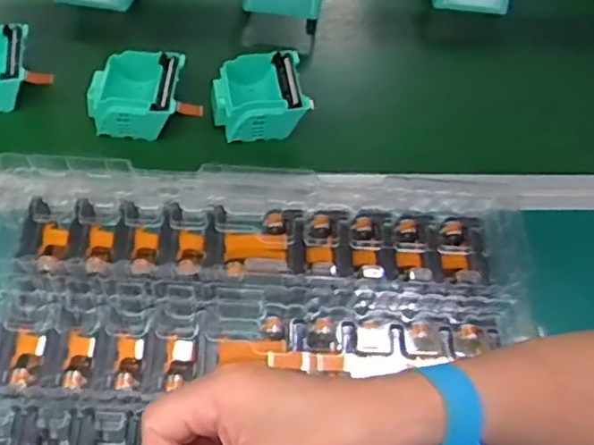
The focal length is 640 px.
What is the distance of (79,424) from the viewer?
366 mm

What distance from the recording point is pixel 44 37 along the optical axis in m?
0.655

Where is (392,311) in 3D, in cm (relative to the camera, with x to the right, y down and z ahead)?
(6.5, 6.1, 44.4)

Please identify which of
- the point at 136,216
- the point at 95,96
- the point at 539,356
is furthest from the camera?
the point at 95,96

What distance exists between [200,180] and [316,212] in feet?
0.298

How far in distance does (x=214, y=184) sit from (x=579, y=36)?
48.2 centimetres

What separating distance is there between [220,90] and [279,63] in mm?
64

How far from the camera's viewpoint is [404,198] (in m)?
0.490

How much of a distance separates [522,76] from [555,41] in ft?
0.171

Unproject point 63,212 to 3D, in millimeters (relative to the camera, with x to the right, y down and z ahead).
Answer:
(-173, -8, 465)

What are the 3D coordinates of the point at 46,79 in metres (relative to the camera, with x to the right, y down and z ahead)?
(-0.240, -0.137, 0.602)

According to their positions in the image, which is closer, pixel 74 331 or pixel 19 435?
pixel 19 435

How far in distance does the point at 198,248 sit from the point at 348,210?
11.8 cm

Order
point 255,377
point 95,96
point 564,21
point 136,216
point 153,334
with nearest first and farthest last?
point 255,377 → point 153,334 → point 136,216 → point 95,96 → point 564,21

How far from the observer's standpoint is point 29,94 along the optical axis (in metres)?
0.598

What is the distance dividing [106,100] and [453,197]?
0.304m

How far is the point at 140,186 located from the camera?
0.471 metres

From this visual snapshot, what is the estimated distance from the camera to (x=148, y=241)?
46.6cm

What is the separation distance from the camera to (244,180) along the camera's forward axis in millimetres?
483

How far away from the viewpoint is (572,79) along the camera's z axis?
2.319 ft

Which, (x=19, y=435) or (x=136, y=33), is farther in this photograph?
(x=136, y=33)

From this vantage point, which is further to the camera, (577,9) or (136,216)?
(577,9)

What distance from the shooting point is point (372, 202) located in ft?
1.612
